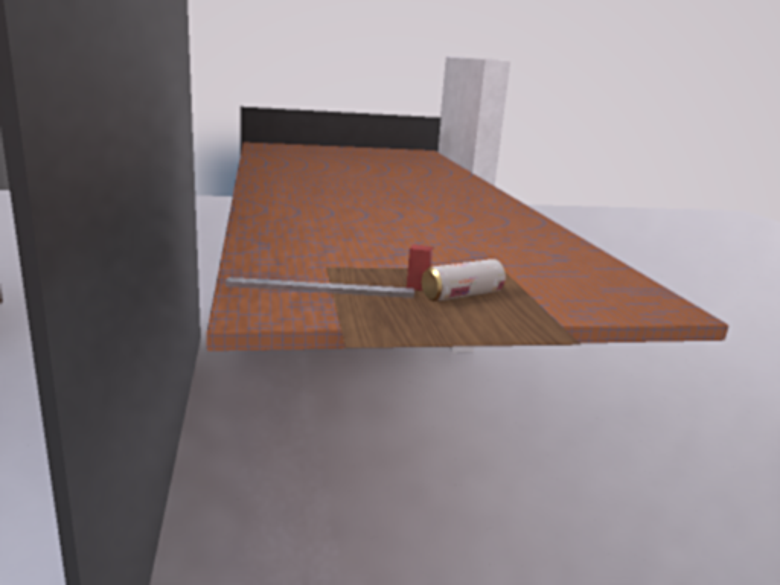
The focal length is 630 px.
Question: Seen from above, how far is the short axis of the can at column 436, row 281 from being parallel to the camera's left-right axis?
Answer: Roughly 58 deg

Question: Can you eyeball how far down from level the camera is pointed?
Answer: Roughly 20 deg

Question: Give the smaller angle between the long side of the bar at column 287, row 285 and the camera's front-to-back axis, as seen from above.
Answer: Roughly 88 deg

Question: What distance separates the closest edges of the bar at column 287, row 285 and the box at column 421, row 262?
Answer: Roughly 1.8 centimetres

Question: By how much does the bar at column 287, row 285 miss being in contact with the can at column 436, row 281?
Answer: Roughly 1.4 centimetres

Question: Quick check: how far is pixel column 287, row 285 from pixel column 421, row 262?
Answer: Roughly 21.5 centimetres

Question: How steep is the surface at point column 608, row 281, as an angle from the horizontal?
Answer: Roughly 0 deg

